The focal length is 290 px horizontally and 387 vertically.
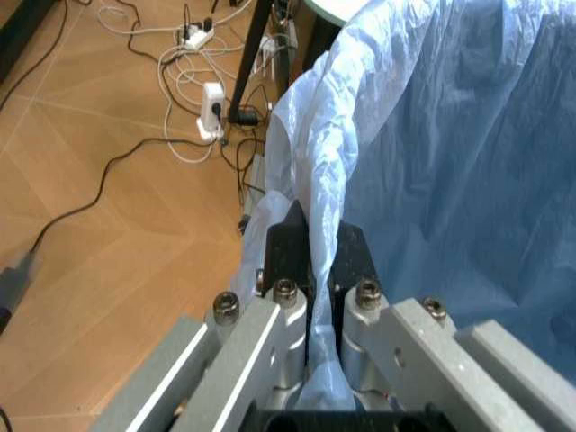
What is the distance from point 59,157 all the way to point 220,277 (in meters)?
0.61

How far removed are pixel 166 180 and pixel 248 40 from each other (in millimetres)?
461

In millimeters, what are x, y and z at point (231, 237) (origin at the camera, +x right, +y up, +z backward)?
(-192, -51, -1016)

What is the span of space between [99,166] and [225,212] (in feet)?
1.42

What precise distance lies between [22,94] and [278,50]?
1088 mm

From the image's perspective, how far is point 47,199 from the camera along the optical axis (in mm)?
866

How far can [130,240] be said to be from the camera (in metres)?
0.89

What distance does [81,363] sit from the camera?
2.304 ft

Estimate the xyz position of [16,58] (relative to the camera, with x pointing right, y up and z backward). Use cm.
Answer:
(-98.9, 43.8, -105.8)

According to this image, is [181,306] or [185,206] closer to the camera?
[181,306]

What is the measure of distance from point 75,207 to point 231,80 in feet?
2.73

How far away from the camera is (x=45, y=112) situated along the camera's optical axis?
1010mm

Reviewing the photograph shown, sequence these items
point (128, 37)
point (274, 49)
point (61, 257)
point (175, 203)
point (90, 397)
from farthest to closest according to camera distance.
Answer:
point (274, 49) > point (128, 37) > point (175, 203) > point (61, 257) > point (90, 397)

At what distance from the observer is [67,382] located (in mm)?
676

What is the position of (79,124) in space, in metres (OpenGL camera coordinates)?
(-0.742, 0.250, -1.032)

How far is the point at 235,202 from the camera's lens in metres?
1.09

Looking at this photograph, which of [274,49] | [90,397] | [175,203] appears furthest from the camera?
[274,49]

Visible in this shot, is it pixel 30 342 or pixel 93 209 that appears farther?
pixel 93 209

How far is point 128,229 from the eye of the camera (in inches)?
35.56

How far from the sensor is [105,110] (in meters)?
1.10

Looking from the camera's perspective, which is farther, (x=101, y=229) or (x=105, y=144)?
(x=105, y=144)

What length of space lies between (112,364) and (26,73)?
0.92m

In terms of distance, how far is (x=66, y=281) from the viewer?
776 millimetres
